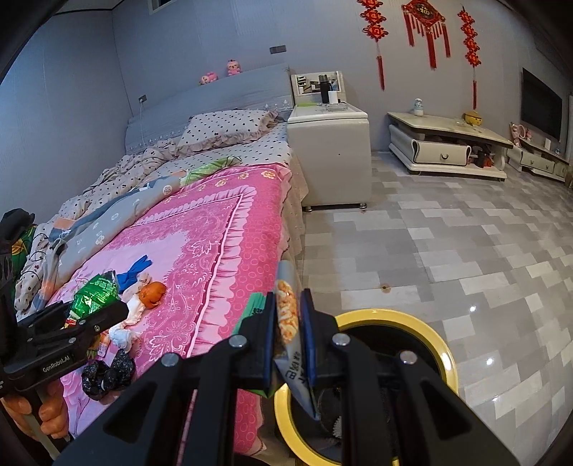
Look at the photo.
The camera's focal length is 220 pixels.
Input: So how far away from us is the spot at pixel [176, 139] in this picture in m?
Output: about 1.65 meters
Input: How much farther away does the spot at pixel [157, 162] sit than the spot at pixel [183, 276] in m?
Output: about 1.11 meters
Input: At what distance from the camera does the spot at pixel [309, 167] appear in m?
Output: about 1.20 meters
